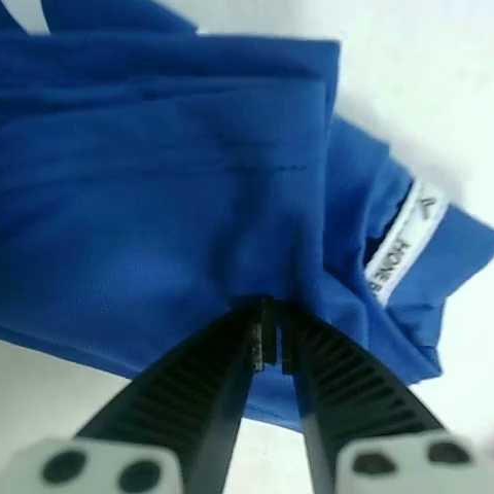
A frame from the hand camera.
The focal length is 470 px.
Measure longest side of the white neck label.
3 cm.
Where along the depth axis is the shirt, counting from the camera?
13 cm.
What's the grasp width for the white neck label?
1 cm.
